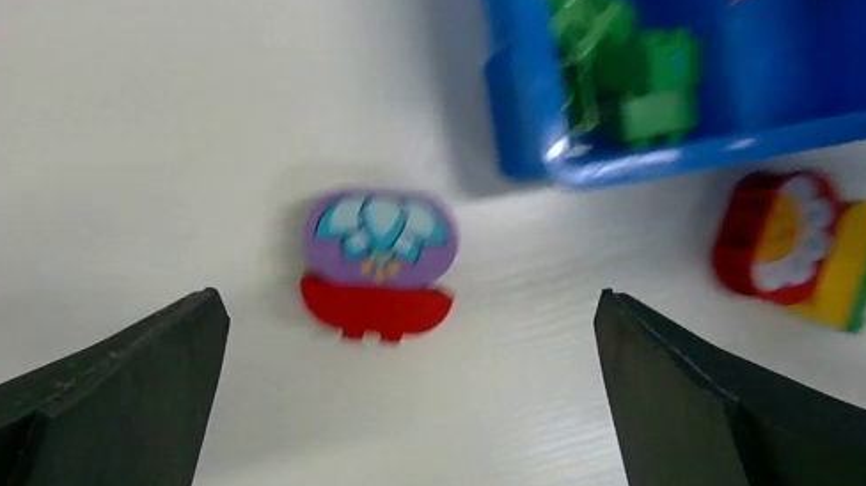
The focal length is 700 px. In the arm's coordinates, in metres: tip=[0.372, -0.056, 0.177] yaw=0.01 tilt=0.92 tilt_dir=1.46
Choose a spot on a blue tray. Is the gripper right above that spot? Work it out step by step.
Blue tray: pixel (817, 62)
Spot straight below the gripper: (369, 277)
Gap right in the image: about 0.211 m
Gap up in the image: about 0.098 m
Image right, in the arm's axes = (cos(yaw), sin(yaw)) = (cos(0.01), sin(0.01)) = (1.000, 0.010)
Image up, in the arm's axes = (-sin(yaw), cos(yaw)) = (-0.010, 1.000)
Move = gap right * image right + gap up * image up = 0.211 * (1.000, 0.010) + 0.098 * (-0.010, 1.000) = (0.210, 0.100) m
New position = tip + move = (0.372, -0.056) + (0.210, 0.100) = (0.582, 0.044) m
Distance to move = sqrt(0.210^2 + 0.100^2) = 0.233 m
Lined up (within 0.02 m)? 0.233 >= 0.02, so no
